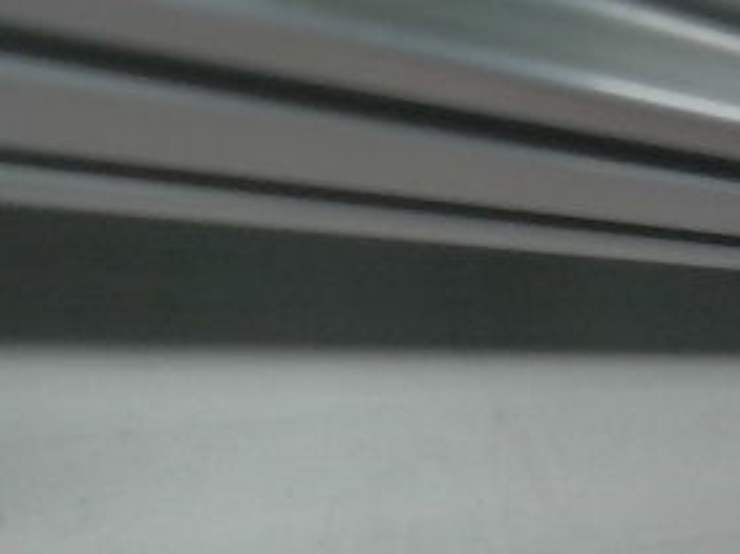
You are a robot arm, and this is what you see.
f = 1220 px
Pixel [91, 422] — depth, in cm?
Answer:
It's about 28.4 centimeters away.
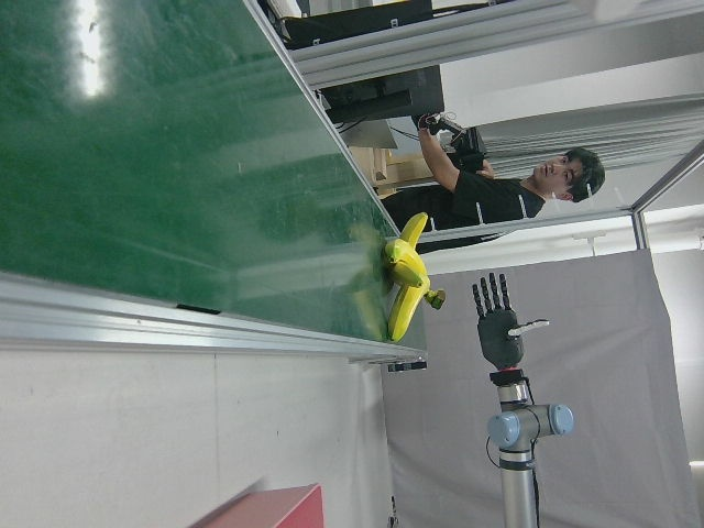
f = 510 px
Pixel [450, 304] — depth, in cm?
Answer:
It's about 178.0 centimeters away.
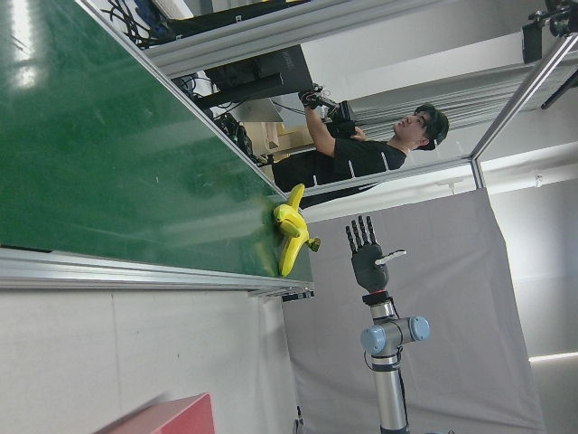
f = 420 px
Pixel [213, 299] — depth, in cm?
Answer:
It's about 111.8 centimeters away.
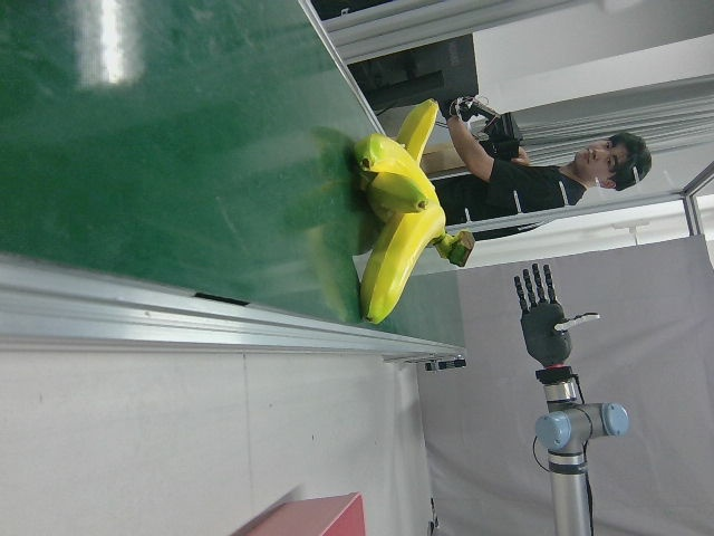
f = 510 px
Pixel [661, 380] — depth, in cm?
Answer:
It's about 154.2 centimeters away.
